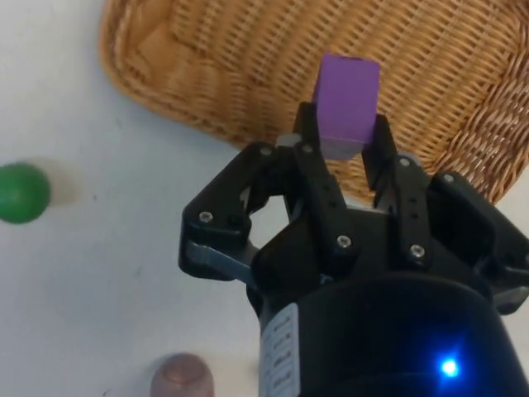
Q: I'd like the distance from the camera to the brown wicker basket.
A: 14.6 in
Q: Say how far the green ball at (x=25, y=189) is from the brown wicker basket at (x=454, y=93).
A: 12.5 in
